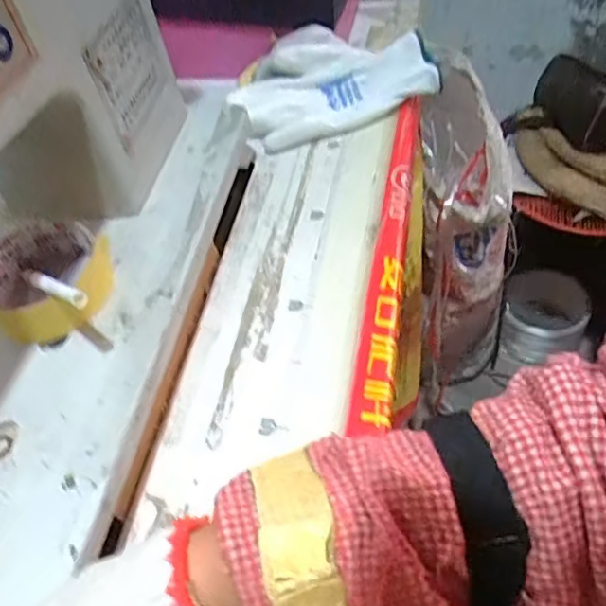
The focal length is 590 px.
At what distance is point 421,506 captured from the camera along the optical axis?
0.23 metres

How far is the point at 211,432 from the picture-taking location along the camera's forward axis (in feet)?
1.23

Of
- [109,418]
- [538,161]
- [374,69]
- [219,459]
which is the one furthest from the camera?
[538,161]

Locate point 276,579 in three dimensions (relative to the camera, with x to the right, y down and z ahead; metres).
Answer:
(-0.010, 0.102, 0.218)

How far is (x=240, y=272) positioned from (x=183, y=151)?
0.11m

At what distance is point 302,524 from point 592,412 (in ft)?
0.40

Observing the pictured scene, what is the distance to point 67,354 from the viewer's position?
1.185ft

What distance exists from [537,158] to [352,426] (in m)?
0.76

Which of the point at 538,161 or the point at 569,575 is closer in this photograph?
the point at 569,575

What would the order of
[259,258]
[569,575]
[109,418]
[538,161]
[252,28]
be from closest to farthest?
[569,575]
[109,418]
[259,258]
[252,28]
[538,161]

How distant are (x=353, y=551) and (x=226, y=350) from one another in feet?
0.71

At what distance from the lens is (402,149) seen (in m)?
0.55

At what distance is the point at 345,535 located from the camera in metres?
0.22

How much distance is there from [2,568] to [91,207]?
0.24 meters

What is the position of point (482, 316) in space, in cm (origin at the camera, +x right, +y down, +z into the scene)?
(31.9, 2.4, 105.3)

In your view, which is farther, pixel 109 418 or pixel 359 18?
pixel 359 18

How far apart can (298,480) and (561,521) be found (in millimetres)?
102

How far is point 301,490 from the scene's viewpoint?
9.48 inches

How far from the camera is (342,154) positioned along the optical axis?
1.814 feet

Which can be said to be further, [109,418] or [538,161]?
[538,161]

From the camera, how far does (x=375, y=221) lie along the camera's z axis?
48.8 centimetres

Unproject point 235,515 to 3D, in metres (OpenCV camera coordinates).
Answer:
(-0.026, 0.083, 0.230)

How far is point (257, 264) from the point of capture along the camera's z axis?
473 mm
